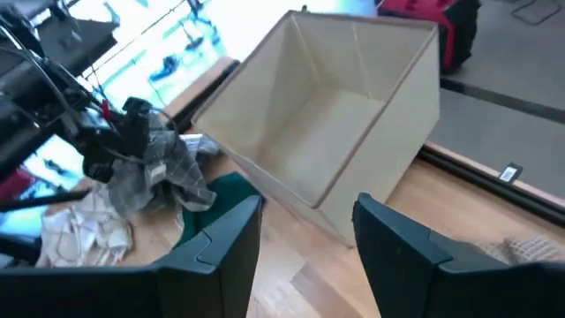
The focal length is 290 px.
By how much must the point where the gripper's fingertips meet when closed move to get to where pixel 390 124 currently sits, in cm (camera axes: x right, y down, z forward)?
(13.3, -6.6, 27.1)

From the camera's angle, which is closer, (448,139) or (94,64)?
(94,64)

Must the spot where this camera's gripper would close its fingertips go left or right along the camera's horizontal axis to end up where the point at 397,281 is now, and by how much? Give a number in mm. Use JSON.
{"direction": "right", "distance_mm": 19}

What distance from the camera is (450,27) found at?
54.65 inches

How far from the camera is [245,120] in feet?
1.853

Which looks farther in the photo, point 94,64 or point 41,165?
point 41,165

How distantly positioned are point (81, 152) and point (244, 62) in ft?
0.976

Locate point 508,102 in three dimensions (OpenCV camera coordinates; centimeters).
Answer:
(111.3, -28.4, 139.8)

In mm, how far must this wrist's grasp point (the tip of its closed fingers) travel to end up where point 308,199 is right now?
445

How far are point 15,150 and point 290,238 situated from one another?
3.060ft

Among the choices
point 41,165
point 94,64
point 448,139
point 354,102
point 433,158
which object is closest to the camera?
point 433,158

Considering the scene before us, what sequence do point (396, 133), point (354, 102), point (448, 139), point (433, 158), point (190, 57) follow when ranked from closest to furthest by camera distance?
point (396, 133) < point (433, 158) < point (354, 102) < point (448, 139) < point (190, 57)

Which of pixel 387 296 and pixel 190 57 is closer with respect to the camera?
pixel 387 296

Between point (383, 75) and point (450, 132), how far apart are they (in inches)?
43.07

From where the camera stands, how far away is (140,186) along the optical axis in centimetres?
53.9

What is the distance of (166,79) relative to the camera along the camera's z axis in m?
2.832

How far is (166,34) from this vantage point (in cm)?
327.9

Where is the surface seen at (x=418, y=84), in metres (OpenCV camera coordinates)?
(0.188, -0.104, 0.395)

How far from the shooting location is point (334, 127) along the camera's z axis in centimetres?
61.2

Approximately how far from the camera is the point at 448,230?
0.443 m

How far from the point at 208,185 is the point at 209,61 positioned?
2.375 metres

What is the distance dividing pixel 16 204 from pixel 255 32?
2488 mm

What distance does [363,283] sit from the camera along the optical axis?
0.444 meters

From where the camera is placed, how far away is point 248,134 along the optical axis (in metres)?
0.585

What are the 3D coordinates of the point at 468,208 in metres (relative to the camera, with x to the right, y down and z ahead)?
(0.295, 0.078, 0.450)

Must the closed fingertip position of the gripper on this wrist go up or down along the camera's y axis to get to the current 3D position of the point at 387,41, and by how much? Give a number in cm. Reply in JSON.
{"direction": "up", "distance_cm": 20.6}

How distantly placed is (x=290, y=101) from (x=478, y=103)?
4.204 ft
